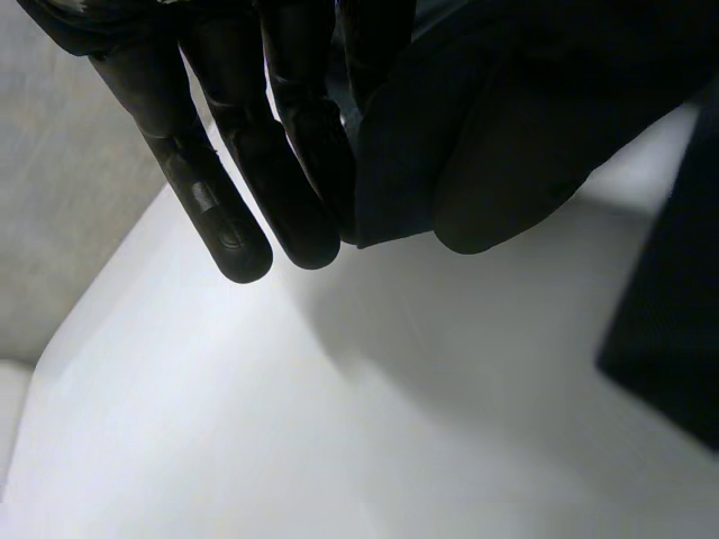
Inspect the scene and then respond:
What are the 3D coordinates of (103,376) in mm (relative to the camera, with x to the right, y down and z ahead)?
(-221, 89, 377)

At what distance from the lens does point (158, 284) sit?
0.403 meters

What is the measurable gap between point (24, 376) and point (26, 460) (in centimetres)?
16.5

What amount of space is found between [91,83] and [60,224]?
160mm

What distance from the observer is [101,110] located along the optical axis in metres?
0.479

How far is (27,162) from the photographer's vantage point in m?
0.464

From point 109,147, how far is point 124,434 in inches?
13.21

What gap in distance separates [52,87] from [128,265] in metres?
0.198

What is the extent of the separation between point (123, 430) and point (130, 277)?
18.5 cm

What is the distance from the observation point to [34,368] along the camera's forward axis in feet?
1.731

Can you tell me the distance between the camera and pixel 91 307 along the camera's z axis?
1.584 feet

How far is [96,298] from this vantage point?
19.32 inches

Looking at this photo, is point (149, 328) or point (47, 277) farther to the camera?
point (47, 277)

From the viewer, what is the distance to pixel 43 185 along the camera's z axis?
47.8 cm

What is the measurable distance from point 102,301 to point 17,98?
22.1 cm

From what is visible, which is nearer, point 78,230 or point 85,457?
point 85,457

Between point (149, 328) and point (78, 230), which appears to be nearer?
point (149, 328)

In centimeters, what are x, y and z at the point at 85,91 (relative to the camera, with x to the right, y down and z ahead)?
(-29.3, -19.4, 46.6)

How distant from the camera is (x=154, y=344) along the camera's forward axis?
35.4 centimetres

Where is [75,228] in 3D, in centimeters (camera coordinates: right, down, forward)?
(-33.0, -5.2, 50.8)

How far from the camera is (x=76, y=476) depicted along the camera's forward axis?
32.1 centimetres
